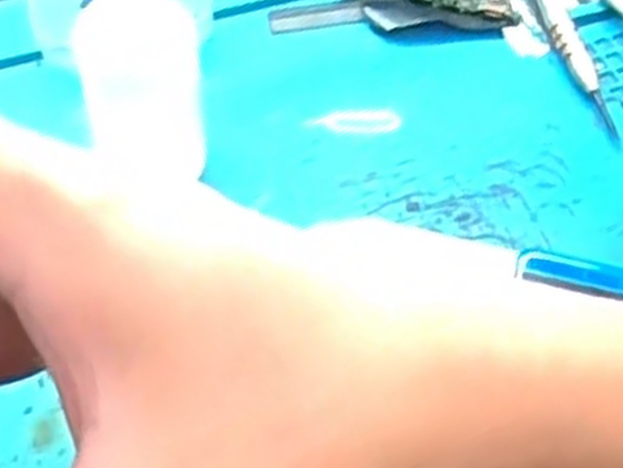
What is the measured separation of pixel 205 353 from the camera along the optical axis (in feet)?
0.537

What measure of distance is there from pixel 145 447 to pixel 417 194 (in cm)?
19.8

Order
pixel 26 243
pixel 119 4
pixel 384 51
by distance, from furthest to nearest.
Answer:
pixel 384 51
pixel 119 4
pixel 26 243

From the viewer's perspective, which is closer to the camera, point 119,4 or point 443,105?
point 119,4

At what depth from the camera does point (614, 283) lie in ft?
1.058

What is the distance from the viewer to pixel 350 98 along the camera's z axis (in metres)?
0.364

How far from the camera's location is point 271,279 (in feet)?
0.553

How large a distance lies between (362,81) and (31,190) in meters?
0.221

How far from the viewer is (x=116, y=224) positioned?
0.541ft

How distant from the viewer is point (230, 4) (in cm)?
39.3

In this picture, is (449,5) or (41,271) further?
(449,5)

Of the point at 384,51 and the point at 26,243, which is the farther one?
the point at 384,51

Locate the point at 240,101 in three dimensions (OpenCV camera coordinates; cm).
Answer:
(-2.4, -4.6, 35.9)

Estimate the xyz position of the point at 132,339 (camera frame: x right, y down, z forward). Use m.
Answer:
(-0.028, 0.016, 0.162)

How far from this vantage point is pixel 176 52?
1.018 ft

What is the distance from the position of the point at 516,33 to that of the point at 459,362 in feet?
0.804

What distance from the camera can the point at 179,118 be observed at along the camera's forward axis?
317mm

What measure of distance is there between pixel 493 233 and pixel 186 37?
11.5 centimetres

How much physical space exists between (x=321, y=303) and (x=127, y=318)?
3.1cm

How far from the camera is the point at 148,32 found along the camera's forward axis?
30.5cm

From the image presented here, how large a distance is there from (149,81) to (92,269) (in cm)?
15.6

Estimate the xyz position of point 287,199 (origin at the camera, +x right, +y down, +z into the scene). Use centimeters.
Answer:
(-0.8, -1.1, 33.9)

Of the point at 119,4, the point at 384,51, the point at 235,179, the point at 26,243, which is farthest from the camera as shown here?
the point at 384,51
